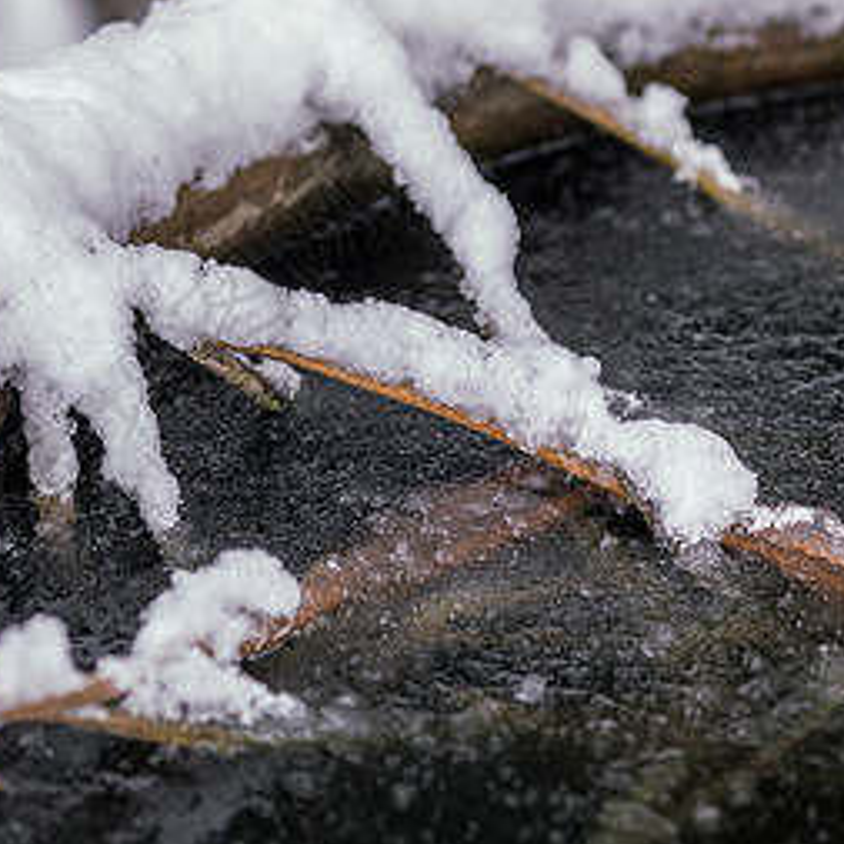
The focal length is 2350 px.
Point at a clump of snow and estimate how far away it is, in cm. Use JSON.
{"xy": [208, 642], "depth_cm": 52.3}
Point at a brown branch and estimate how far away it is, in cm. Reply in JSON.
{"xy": [455, 418], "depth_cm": 59.7}
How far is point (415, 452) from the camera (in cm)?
61.7
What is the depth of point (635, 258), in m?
0.710
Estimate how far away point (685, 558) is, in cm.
57.5
